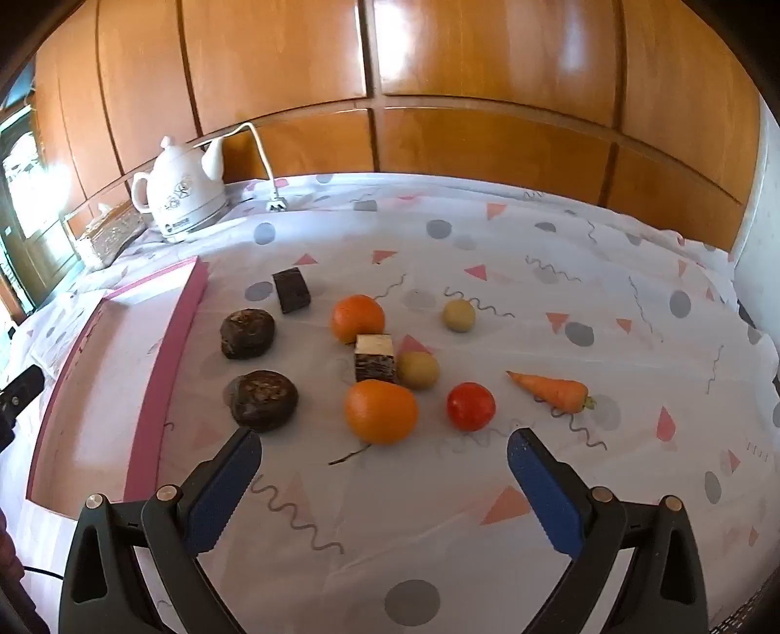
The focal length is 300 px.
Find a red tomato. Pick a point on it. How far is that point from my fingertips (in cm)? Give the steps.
Where the fingertips would meet: pixel (385, 423), depth ≈ 12.9 cm
Red tomato: pixel (469, 401), depth ≈ 16.6 cm
Forward = object depth − fingertip depth = 16.6 − 12.9 = 3.7 cm
Right of the fingertips ≈ 4.9 cm
Down from the fingertips ≈ -0.1 cm
Straight-line distance = √(forward² + right² + down²) = √(3.7² + 4.9² + (-0.1)²) = 6.1 cm
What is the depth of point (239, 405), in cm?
16.9
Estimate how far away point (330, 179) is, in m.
0.44
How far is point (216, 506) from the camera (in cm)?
6.8
